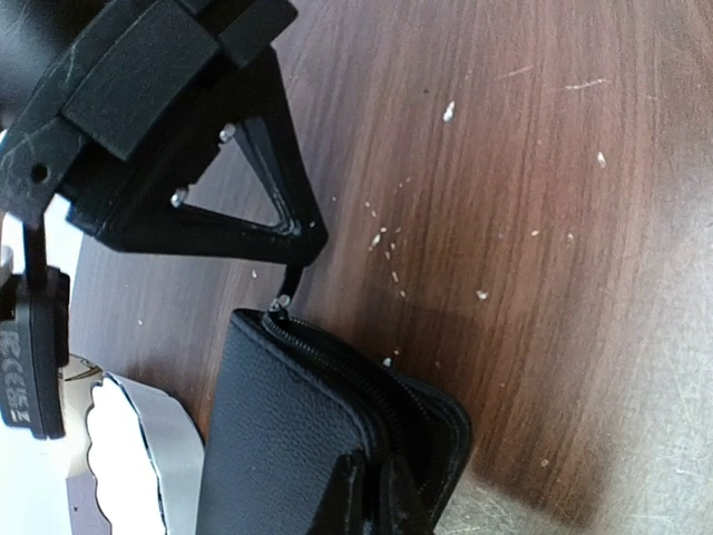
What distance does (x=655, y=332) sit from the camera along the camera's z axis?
9.1 centimetres

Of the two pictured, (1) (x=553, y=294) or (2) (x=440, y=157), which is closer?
(1) (x=553, y=294)

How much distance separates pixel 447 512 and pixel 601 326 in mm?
85

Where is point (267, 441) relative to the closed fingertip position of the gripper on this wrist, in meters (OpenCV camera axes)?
(-0.036, 0.005, 0.028)

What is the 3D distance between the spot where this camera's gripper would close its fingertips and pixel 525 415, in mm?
55

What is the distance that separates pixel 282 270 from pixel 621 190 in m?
0.150

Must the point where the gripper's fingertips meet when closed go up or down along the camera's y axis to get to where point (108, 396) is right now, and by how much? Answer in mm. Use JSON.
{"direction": "down", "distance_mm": 24}

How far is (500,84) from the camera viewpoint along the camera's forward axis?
0.131 meters

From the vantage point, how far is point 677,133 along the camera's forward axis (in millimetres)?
91

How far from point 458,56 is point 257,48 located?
0.115 meters

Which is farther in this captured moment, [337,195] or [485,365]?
[337,195]

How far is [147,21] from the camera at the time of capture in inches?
1.73

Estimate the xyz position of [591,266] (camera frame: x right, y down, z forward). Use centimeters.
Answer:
(7.2, -0.4, 10.6)

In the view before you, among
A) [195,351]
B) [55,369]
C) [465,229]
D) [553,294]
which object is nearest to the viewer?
[55,369]

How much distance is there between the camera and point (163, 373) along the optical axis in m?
0.236

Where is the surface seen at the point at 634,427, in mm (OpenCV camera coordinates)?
(83, 46, 90)

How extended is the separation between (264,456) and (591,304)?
123mm

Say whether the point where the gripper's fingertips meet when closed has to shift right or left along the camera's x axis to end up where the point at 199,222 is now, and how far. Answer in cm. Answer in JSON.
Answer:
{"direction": "left", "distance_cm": 4.8}

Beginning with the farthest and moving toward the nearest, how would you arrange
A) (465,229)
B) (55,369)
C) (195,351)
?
(195,351) > (465,229) > (55,369)

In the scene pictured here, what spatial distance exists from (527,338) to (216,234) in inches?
4.05

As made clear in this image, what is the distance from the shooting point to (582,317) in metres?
0.105

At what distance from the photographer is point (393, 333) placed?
0.142 metres

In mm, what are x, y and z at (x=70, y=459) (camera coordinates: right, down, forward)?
(-230, 141, 206)

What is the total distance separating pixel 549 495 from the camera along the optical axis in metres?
0.100

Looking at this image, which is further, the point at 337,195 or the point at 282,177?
the point at 337,195

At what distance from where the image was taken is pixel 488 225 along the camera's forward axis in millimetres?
127

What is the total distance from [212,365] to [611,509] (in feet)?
0.673
